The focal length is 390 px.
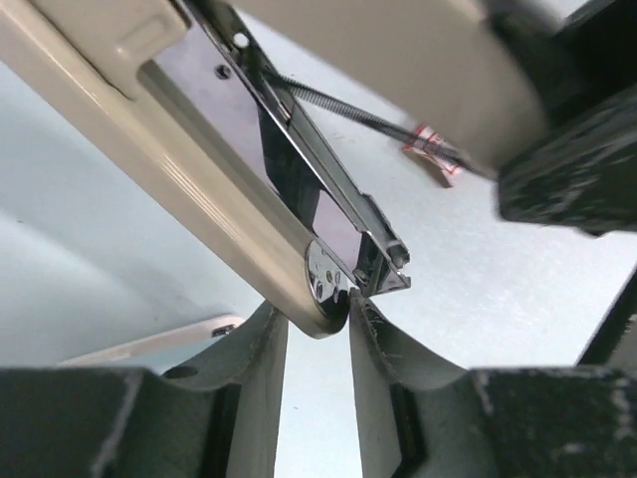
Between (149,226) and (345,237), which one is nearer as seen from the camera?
(345,237)

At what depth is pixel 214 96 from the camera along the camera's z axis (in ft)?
0.283

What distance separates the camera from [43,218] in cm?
19.3

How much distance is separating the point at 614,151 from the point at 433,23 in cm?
3.9

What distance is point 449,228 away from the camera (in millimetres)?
259

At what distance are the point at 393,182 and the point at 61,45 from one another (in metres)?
0.200

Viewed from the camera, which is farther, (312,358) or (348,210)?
(312,358)

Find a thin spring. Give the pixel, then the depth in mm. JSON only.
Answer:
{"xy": [366, 118], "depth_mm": 236}

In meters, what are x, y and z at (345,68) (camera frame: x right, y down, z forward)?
(0.004, -0.029, 0.064)

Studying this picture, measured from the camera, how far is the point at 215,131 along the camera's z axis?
0.090 metres

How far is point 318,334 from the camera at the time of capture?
0.386 feet

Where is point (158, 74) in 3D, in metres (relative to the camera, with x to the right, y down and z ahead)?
(-0.034, -0.035, 0.081)

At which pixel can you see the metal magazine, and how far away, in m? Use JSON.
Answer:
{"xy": [343, 204], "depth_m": 0.110}

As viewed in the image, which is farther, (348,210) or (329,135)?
(329,135)

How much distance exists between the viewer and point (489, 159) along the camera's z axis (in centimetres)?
7.8

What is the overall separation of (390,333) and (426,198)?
172mm

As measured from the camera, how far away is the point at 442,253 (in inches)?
10.21

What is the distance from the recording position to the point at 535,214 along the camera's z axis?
79 millimetres

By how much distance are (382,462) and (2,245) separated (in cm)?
21.0
